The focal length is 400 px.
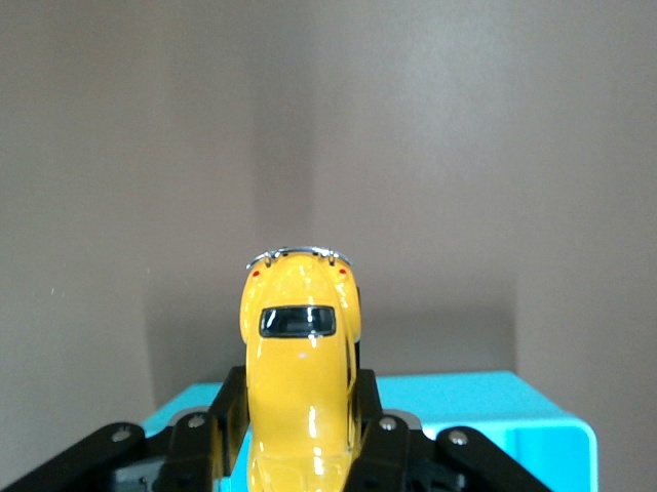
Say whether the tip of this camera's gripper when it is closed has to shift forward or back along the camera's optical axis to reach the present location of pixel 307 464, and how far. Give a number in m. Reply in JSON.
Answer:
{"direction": "back", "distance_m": 0.020}

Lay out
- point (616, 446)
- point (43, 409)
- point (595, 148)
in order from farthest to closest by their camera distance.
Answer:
point (43, 409)
point (616, 446)
point (595, 148)

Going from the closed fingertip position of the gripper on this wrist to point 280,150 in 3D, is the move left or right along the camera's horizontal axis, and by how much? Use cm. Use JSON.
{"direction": "left", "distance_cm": 3.2}

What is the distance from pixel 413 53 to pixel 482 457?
31.1cm

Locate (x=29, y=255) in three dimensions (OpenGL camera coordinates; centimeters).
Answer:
(-27.8, -0.7, -36.3)

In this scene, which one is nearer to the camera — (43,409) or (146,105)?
(146,105)

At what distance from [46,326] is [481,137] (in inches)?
16.83

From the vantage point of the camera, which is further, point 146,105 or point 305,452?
point 146,105

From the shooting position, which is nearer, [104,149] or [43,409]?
[104,149]

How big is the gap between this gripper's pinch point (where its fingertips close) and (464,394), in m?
0.192

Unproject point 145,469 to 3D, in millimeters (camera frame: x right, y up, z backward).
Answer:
(-49, -59, -104)

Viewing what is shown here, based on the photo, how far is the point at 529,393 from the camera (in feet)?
0.992

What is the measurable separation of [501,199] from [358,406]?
260 millimetres

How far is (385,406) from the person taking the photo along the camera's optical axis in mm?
297

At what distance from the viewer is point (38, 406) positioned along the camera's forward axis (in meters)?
0.378

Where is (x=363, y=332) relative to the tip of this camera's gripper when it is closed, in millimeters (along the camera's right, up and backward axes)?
(40, -15, -187)

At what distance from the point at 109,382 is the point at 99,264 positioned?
11.2cm

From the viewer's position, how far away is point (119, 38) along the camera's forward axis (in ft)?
1.106

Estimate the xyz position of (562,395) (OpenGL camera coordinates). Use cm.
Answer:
(20.3, -13.0, -34.6)

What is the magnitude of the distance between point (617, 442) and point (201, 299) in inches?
15.35

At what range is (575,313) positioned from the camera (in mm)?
338

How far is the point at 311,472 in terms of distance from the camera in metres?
0.143

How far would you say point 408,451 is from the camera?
10.7 centimetres

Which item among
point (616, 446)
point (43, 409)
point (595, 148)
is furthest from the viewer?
point (43, 409)

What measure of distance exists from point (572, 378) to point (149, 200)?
0.404 m

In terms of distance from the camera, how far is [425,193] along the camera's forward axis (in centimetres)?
33.5

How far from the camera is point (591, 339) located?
1.114 ft
